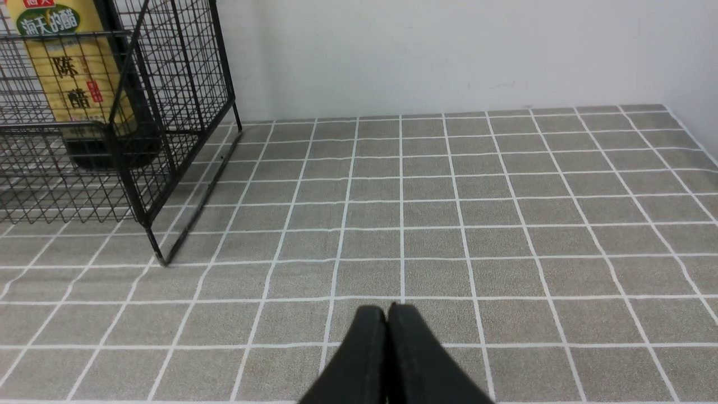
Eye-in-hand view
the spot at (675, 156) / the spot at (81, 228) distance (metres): 0.529
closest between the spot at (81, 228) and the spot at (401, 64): spot at (81, 228)
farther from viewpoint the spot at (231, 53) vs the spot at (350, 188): spot at (231, 53)
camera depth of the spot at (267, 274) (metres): 0.370
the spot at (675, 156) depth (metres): 0.462
